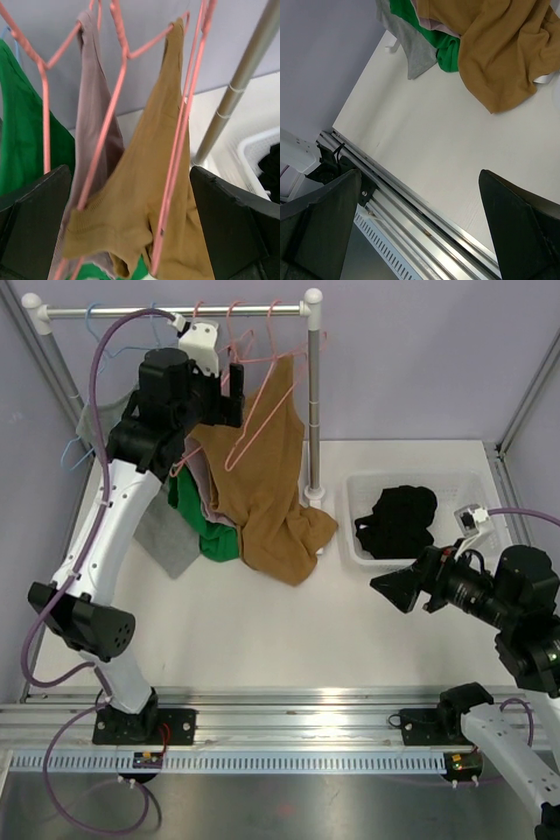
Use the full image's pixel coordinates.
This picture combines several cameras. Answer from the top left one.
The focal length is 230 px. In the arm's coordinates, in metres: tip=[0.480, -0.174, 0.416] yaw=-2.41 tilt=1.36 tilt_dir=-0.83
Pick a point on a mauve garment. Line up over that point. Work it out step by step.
Mauve garment: at (93, 117)
Where the gripper would land: (136, 224)
Error right in the picture ≈ -0.049 m
Error up in the picture ≈ 0.099 m
Picture right, in the arm's axes = (cos(yaw), sin(yaw)) = (cos(-2.41), sin(-2.41)) = (-0.744, -0.668)
Picture up, in the arm's axes = (-sin(yaw), cos(yaw)) = (0.668, -0.744)
Move = error right * picture right + error up * picture up = -0.049 * (-0.744, -0.668) + 0.099 * (0.668, -0.744) = (0.103, -0.041) m
New position = tip + move = (0.480, -0.174) + (0.103, -0.041) = (0.583, -0.215) m
Length of the move = sqrt(0.103^2 + (-0.041)^2) = 0.111 m
Lined up before the move (within 0.02 m)? 0.111 >= 0.02, so no
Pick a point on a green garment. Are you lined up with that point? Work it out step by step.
Green garment: at (24, 129)
Where the gripper would land: (136, 224)
Error right in the picture ≈ -0.129 m
Error up in the picture ≈ 0.082 m
Picture right, in the arm's axes = (cos(yaw), sin(yaw)) = (cos(-2.41), sin(-2.41)) = (-0.744, -0.668)
Picture up, in the arm's axes = (-sin(yaw), cos(yaw)) = (0.668, -0.744)
Move = error right * picture right + error up * picture up = -0.129 * (-0.744, -0.668) + 0.082 * (0.668, -0.744) = (0.151, 0.025) m
New position = tip + move = (0.480, -0.174) + (0.151, 0.025) = (0.631, -0.149) m
Length of the move = sqrt(0.151^2 + 0.025^2) = 0.153 m
Lined up (within 0.02 m)? 0.153 >= 0.02, so no
